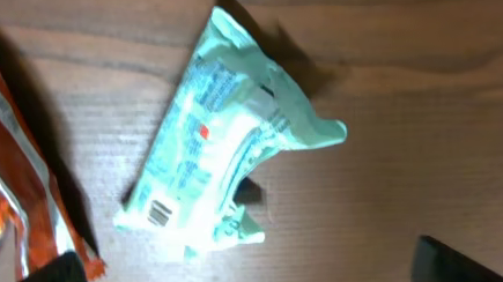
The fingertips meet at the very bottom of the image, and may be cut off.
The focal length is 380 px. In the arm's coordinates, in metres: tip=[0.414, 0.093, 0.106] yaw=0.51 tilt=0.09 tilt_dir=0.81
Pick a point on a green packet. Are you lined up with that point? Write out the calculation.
Green packet: at (239, 117)
Where the gripper would land: (223, 148)
Error right in the picture ≈ 0.007 m
Error up in the picture ≈ 0.015 m
Picture right, in the arm's axes = (cos(yaw), sin(yaw)) = (cos(0.51), sin(0.51)) = (0.873, 0.488)
Picture up, in the arm's axes = (-sin(yaw), cos(yaw)) = (-0.488, 0.873)
Move = error right × picture right + error up × picture up = 0.007 × (0.873, 0.488) + 0.015 × (-0.488, 0.873) = (-0.001, 0.017) m
Goal = tip + move = (0.414, 0.093) + (-0.001, 0.017) = (0.413, 0.110) m
Distance to move = √((-0.001)² + 0.017²) = 0.017 m
Lined up (within 0.02 m)? 0.017 < 0.02, so yes
